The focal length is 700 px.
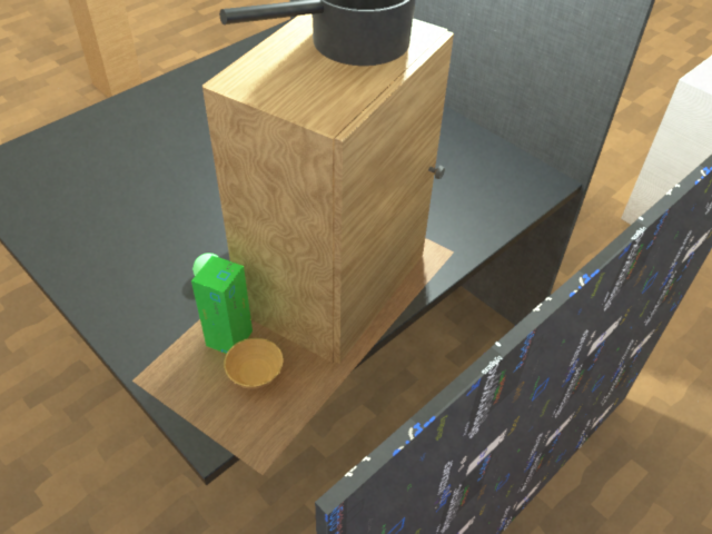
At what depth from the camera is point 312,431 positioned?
2021mm

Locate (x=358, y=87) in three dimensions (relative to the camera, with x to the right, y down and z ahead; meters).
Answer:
(0.004, -0.279, 1.084)

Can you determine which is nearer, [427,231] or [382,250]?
[382,250]

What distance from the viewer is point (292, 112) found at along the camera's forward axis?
40.74 inches

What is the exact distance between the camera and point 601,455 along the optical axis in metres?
1.993

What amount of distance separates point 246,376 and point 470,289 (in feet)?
3.889

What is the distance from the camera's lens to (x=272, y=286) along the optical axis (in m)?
1.342

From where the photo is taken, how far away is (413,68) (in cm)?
112.4

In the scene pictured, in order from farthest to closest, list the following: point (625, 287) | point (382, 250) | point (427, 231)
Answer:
point (427, 231) → point (382, 250) → point (625, 287)

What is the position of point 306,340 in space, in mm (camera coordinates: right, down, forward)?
(-100, 149, 1405)

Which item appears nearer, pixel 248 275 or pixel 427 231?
pixel 248 275

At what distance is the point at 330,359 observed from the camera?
1.401 meters

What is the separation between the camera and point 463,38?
183.8 cm

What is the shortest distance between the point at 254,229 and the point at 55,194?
745 millimetres

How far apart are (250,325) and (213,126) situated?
465 mm

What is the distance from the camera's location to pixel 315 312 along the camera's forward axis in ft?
4.320

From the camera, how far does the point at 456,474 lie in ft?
3.486

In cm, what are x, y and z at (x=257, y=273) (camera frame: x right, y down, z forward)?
(-18.9, 1.2, 133.9)

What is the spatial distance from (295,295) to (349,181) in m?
0.324

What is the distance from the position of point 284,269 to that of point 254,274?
94 millimetres

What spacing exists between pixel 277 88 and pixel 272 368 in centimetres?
56.9

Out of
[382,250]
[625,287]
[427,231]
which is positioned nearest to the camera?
[625,287]
